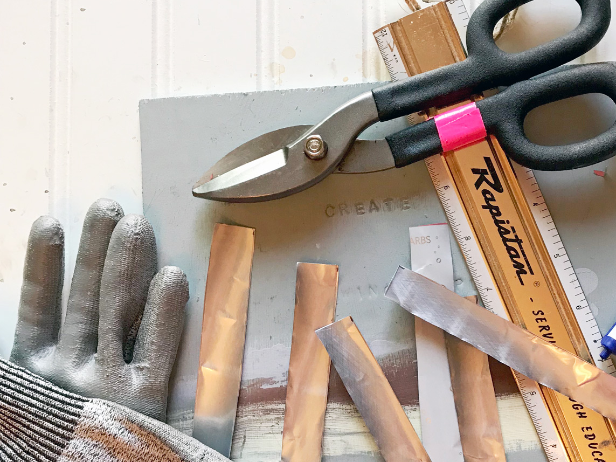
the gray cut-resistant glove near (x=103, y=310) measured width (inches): 3.6
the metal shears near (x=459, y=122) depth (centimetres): 36.6
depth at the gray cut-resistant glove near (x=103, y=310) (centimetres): 37.3
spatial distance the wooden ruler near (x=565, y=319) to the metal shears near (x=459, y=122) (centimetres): 10.1
